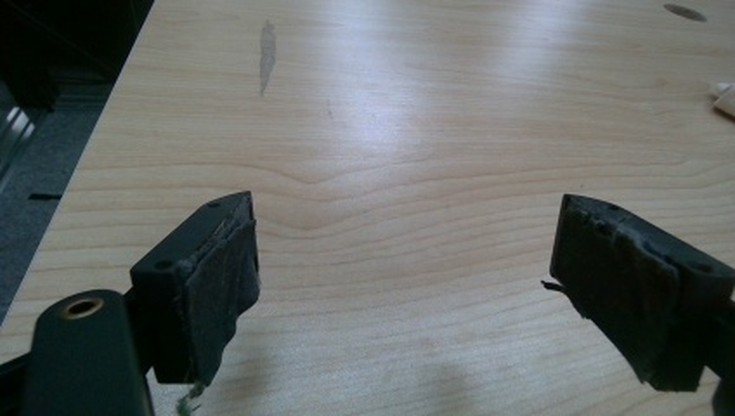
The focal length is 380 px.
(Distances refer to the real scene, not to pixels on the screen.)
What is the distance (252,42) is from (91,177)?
129mm

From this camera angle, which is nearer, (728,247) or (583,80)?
(728,247)

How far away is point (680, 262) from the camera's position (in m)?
0.065

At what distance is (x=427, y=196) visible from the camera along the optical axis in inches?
6.32

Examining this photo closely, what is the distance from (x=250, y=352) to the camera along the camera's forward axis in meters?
0.106

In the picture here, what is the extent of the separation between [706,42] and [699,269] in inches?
17.96

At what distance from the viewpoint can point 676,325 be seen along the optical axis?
2.59 inches

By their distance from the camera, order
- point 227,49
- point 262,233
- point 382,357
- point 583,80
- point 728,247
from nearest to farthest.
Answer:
point 382,357 < point 262,233 < point 728,247 < point 227,49 < point 583,80

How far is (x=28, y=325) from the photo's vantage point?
0.334 feet

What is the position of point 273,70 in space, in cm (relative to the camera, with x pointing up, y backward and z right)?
(7.6, -20.8, -5.1)

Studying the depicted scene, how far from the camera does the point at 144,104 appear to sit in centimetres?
17.0

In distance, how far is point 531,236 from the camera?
0.155 meters

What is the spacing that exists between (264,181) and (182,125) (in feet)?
0.162

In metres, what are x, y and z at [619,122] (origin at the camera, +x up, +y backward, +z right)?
(0.054, -0.236, 0.161)

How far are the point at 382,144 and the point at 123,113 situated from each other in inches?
4.57

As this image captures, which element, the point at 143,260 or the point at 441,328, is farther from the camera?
the point at 441,328

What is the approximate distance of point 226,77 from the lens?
196mm

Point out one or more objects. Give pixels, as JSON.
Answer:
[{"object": "sock", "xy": [723, 97]}]
